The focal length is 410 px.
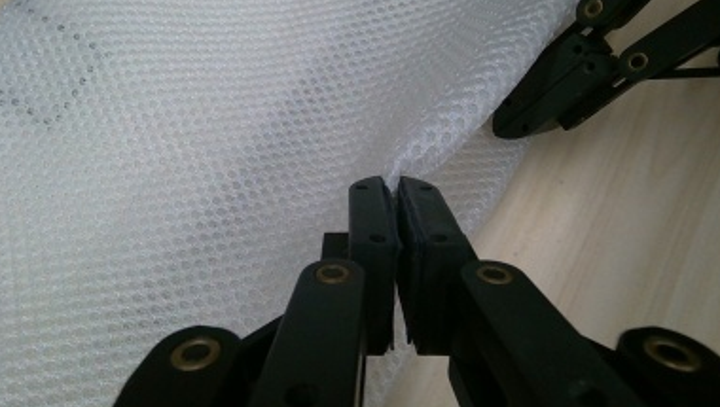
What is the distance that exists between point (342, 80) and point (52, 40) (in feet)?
0.367

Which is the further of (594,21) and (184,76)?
(184,76)

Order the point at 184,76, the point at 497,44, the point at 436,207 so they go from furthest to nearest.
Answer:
1. the point at 184,76
2. the point at 497,44
3. the point at 436,207

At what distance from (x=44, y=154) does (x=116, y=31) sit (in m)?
0.054

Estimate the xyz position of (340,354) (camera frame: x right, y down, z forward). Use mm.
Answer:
(-3, 21, 55)

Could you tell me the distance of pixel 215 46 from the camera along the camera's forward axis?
0.164 meters

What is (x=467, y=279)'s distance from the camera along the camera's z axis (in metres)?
0.070

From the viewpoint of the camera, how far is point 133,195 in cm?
14.5

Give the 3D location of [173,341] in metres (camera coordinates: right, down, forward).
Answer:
(-0.028, 0.021, 0.062)

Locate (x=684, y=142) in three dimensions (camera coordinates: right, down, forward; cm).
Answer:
(13.3, -2.5, 16.6)

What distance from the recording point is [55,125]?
0.151 meters

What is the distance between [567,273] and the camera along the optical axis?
5.79 inches

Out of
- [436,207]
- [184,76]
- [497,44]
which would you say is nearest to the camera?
[436,207]

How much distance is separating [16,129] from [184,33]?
0.071 meters

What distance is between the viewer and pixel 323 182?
0.141 meters

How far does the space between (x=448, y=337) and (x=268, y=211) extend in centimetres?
8.0

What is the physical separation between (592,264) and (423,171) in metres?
0.083

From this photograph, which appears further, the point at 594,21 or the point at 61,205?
the point at 61,205

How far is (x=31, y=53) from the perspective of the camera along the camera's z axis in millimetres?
157

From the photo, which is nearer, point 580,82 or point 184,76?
point 580,82

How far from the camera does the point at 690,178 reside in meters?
0.162

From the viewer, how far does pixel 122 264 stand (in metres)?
0.138

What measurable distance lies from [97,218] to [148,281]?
3.0cm
